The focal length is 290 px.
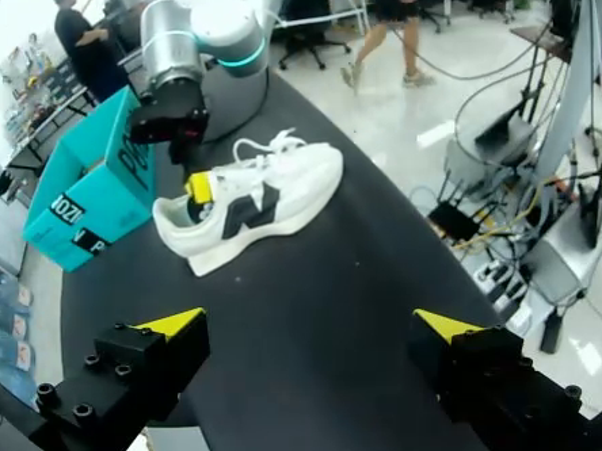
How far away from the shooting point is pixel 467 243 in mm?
949

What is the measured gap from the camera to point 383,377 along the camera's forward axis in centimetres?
27.9

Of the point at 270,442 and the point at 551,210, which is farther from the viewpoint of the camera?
the point at 551,210

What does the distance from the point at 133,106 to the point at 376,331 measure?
74.1cm

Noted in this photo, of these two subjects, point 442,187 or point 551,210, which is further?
point 442,187

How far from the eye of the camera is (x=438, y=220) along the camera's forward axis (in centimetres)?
104.5

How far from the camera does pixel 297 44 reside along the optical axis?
2.45m

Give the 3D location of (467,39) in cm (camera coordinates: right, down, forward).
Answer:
(174.1, -192.2, 215.6)

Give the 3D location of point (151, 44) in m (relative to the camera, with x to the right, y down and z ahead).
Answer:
(-0.241, -0.280, 0.338)

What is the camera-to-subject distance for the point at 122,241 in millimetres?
497

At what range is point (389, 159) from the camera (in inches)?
58.13

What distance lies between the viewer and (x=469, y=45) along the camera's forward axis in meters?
2.08

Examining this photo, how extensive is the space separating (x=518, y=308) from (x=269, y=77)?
3.585 ft

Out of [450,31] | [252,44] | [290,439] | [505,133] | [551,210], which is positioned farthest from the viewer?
[450,31]

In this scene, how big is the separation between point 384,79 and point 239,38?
193.5 cm

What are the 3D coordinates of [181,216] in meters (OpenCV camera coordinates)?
(-0.173, -0.012, 0.388)

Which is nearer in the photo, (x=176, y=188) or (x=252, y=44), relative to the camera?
(x=252, y=44)

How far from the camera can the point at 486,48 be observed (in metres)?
2.01

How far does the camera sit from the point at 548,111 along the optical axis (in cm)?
137.6

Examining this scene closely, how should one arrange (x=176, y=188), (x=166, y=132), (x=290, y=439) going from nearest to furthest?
(x=290, y=439) < (x=166, y=132) < (x=176, y=188)

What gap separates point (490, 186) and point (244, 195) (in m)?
1.00

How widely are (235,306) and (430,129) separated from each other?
1612 millimetres

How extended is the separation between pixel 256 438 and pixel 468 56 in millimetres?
2935
